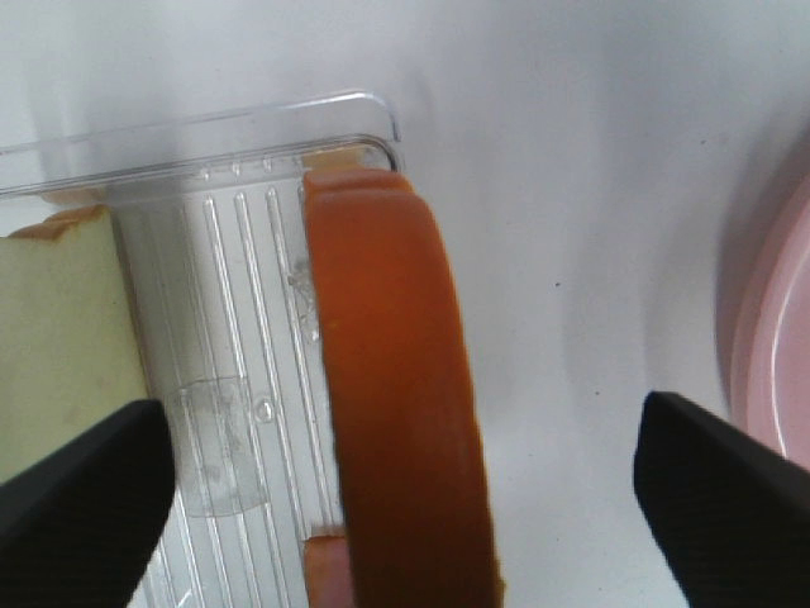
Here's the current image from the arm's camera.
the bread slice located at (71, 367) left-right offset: 9 centimeters to the left
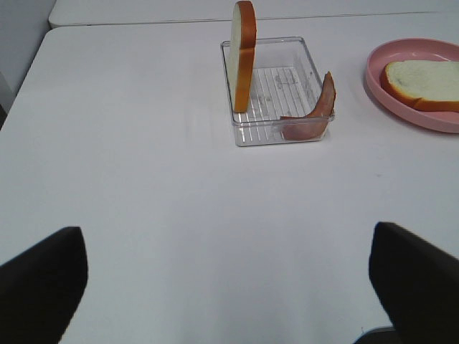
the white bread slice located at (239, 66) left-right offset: 2 centimeters to the right
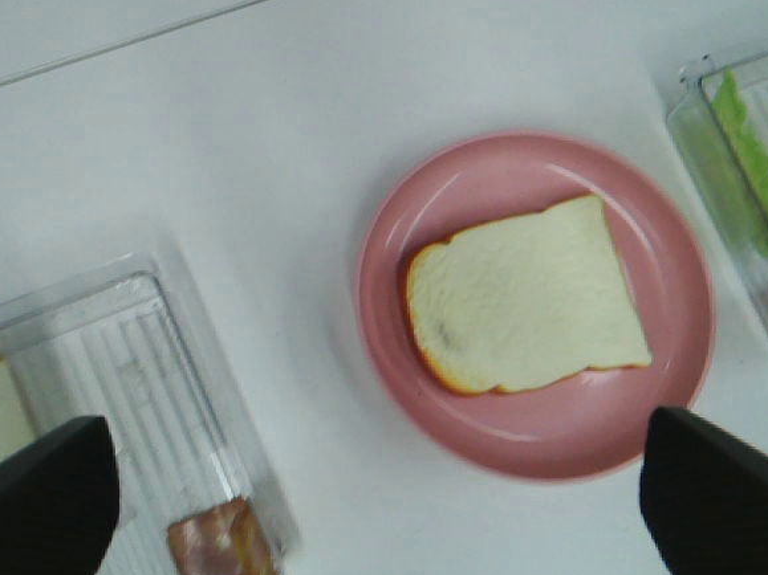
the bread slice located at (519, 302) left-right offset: 8 centimeters to the right
